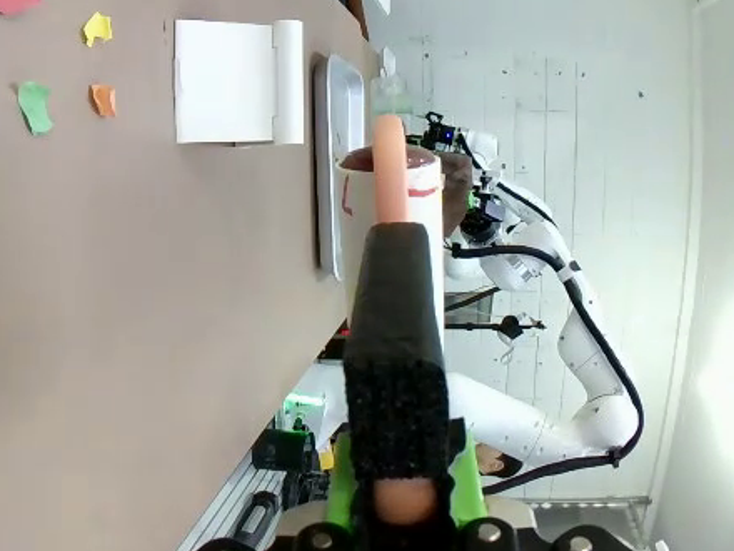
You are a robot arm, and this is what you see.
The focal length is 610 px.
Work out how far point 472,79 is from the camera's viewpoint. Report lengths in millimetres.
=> 3826 millimetres.
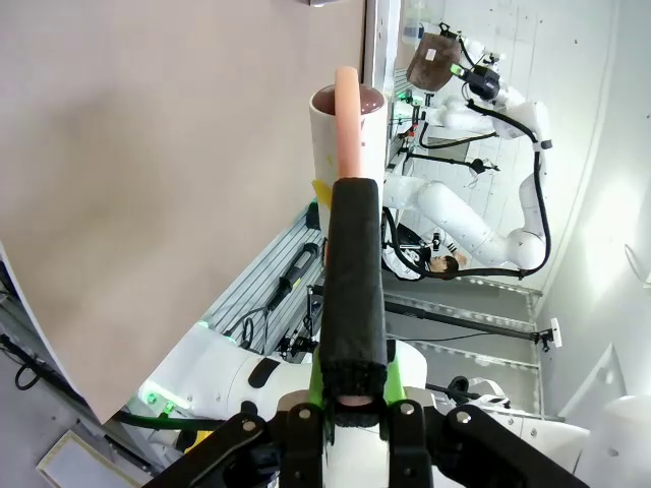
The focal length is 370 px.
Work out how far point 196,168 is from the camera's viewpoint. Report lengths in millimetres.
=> 330 millimetres.
